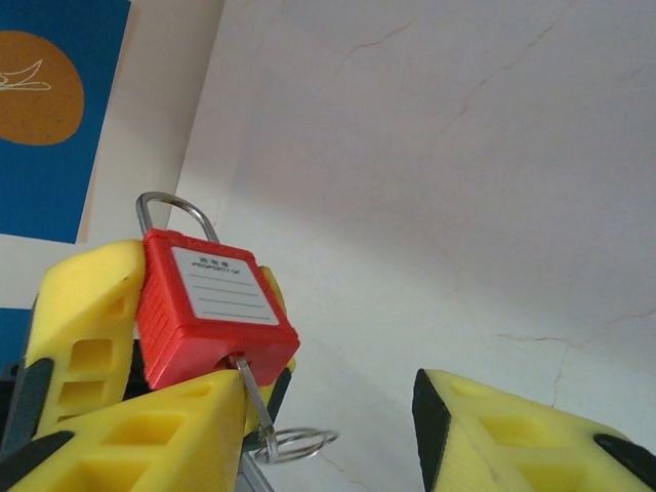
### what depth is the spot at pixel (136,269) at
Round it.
4 in.

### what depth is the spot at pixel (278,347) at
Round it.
4 in.

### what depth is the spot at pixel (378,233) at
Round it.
12 in.

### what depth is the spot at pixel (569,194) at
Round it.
8 in.

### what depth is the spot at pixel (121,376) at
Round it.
5 in.

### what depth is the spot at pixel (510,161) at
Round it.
9 in.

